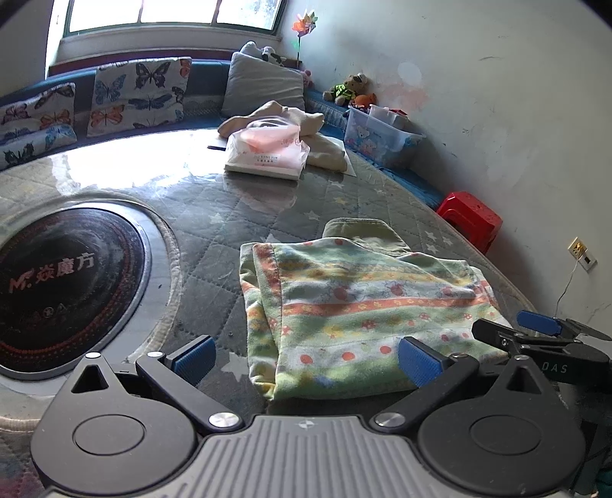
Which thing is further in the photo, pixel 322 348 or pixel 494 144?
pixel 494 144

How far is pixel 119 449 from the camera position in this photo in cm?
4.2

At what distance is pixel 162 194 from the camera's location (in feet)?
1.11

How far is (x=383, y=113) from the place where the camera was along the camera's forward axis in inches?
56.69

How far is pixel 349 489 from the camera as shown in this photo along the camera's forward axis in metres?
0.04

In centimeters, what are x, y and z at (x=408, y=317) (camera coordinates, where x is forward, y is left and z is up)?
(25.1, -9.4, -4.5)

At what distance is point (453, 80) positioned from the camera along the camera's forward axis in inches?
48.56

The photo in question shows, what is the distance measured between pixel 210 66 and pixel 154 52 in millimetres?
547

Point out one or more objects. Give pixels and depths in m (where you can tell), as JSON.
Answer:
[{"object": "tissue pack", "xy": [264, 153], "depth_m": 0.407}, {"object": "round black hob", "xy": [57, 283]}]

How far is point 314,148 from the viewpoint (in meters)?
0.53

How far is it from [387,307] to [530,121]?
5.068ft

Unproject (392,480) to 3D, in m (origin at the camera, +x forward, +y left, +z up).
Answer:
(0.041, -0.016, -0.040)

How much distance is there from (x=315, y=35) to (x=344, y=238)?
253.5 cm

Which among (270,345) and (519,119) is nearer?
(270,345)

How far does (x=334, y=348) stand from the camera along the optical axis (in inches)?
8.31

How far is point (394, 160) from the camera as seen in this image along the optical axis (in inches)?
59.11

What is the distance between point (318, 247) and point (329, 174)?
270 millimetres

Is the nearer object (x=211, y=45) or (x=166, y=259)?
(x=166, y=259)
